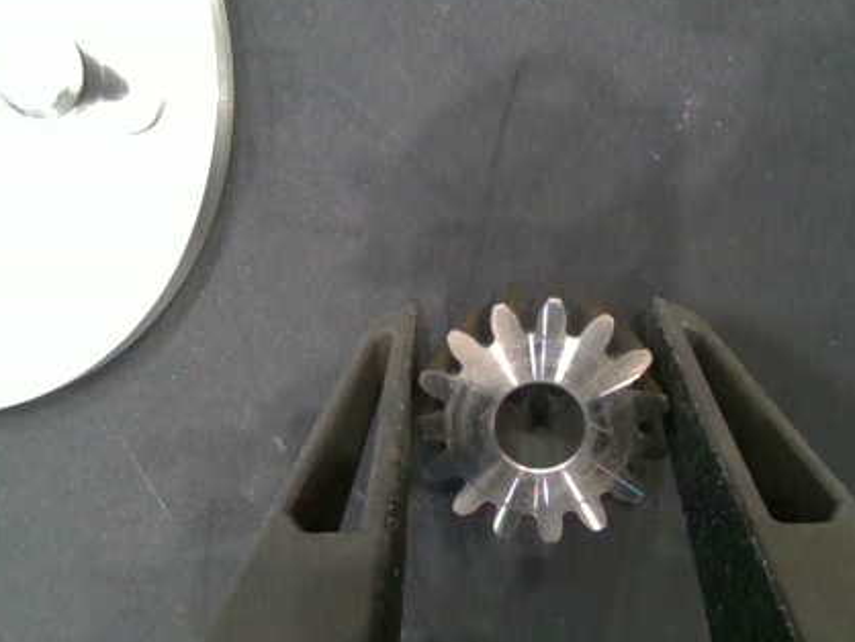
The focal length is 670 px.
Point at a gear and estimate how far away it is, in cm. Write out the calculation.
Pixel: (536, 424)
Endpoints: (525, 514), (540, 308)
Size in pixels = sqrt((540 - 525)^2 + (514 - 308)^2) = 207 px
Physical size: about 3.5 cm
Distance = focal length * physical size / size in pixels = 670 * 3.5 / 207 = 11.3 cm
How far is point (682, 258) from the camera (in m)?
0.124
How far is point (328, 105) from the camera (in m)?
0.123
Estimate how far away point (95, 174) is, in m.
0.123
